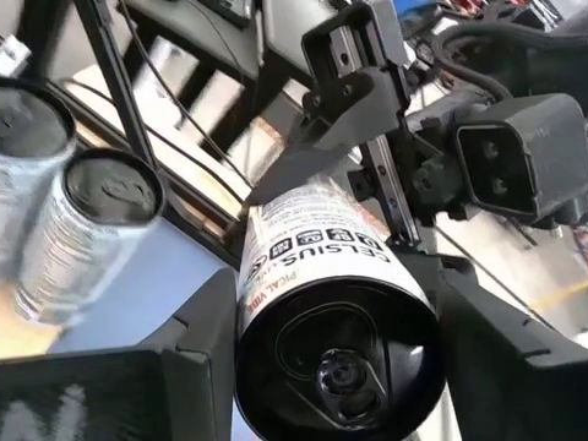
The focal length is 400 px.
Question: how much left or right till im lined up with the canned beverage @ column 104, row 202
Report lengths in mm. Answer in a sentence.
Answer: Taken left-right from the claw, the canned beverage @ column 104, row 202 is located 114 mm to the left.

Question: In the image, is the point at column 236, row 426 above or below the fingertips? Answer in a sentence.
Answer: In the image, the point at column 236, row 426 is below the fingertips.

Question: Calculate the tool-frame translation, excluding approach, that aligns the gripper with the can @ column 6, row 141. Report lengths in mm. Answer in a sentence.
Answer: Aligning the claw with the can @ column 6, row 141 in the tool frame takes 154 mm to the left and 26 mm up.

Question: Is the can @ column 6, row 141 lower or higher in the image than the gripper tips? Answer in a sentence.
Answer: The can @ column 6, row 141 is higher in the image.

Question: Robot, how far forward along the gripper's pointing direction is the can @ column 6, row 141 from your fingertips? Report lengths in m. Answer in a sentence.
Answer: Along the tool axis, the can @ column 6, row 141 sits beyond the tool tip by 0.09 m.

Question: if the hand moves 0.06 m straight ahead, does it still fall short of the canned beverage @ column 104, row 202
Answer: yes

